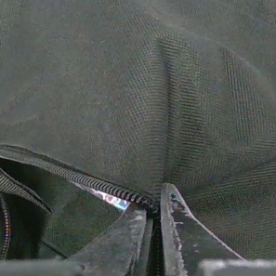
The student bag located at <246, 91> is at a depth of 8 inches.
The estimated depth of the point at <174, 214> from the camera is 4 inches.
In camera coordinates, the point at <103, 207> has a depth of 9 inches.
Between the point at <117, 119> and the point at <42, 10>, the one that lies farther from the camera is the point at <42, 10>.
